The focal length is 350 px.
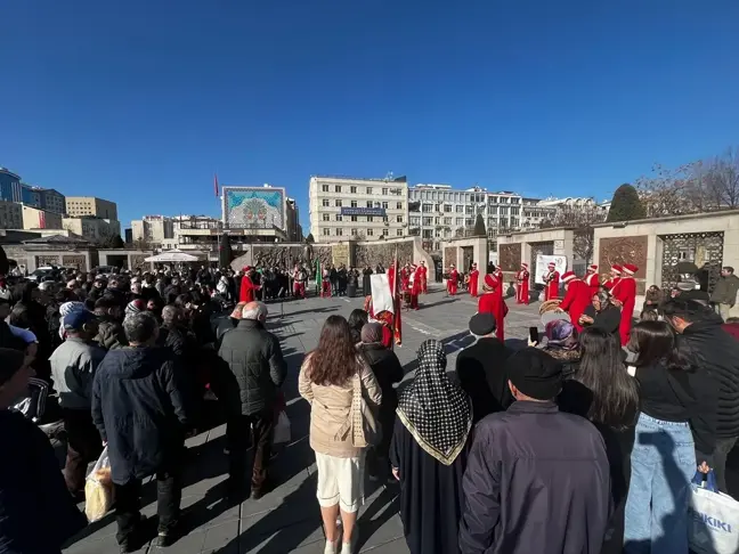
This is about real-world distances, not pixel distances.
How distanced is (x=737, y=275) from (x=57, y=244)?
33015mm

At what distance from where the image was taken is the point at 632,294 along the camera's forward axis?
298 inches

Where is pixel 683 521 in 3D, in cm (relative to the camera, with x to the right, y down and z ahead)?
(207, 162, 232)

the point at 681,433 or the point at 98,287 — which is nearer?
the point at 681,433

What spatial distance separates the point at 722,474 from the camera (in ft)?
9.07

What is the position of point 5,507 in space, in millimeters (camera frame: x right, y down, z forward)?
(-1580, 1002, 1525)

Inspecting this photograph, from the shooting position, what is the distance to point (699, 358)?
8.09 feet

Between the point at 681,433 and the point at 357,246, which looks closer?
the point at 681,433

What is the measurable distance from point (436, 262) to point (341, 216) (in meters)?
48.7

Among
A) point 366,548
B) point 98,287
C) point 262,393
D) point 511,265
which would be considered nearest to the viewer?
point 366,548

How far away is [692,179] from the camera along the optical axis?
2402 cm

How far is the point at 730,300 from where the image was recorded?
27.6ft

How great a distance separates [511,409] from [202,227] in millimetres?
76107

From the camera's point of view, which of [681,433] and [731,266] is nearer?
[681,433]

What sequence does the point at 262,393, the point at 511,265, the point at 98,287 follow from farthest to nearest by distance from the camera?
the point at 511,265 > the point at 98,287 > the point at 262,393

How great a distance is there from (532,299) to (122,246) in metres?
42.6

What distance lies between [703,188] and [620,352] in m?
30.1

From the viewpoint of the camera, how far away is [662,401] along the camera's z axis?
2.37 m

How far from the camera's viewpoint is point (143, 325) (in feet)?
8.50

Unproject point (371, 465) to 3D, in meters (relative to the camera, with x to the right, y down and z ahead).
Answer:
(0.02, 1.84, 3.42)

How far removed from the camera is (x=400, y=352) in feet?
25.3

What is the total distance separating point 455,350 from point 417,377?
5868 millimetres

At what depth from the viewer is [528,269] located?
15859 millimetres
